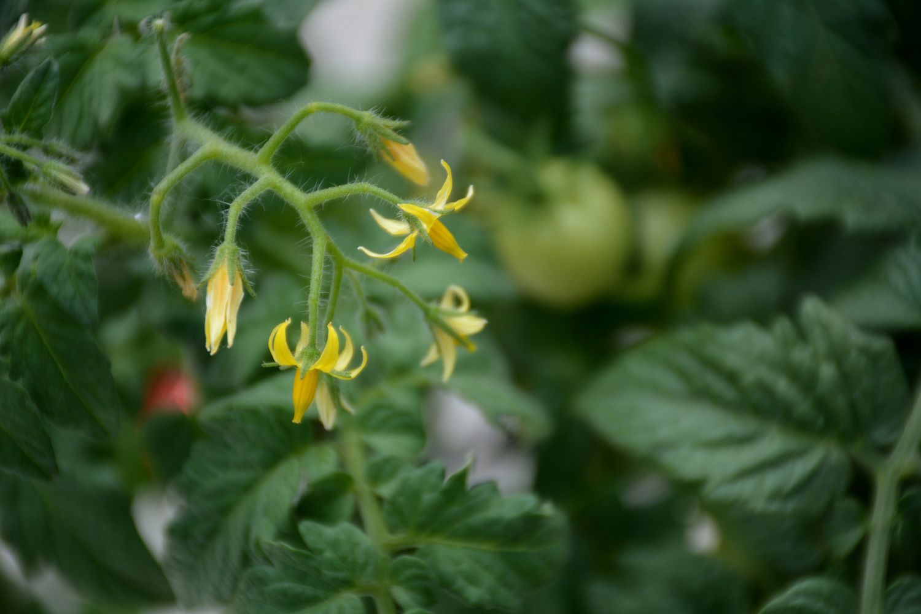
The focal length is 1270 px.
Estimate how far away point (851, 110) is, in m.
0.332
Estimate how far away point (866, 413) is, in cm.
27.7
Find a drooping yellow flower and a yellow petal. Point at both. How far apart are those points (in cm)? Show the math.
Drooping yellow flower: pixel (425, 223), depth ≈ 22.3 cm
Yellow petal: pixel (215, 308), depth ≈ 21.9 cm
Difference across the image ≈ 3.9 cm
Depth difference = 22.3 - 21.9 = 0.4 cm
Total distance = sqrt(difference across the image^2 + depth difference^2) = sqrt(3.9^2 + 0.4^2) = 3.9 cm
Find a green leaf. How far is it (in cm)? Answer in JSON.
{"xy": [755, 406], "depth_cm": 28.3}
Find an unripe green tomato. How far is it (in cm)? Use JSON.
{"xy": [567, 236], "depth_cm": 36.2}
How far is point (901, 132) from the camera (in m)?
0.375
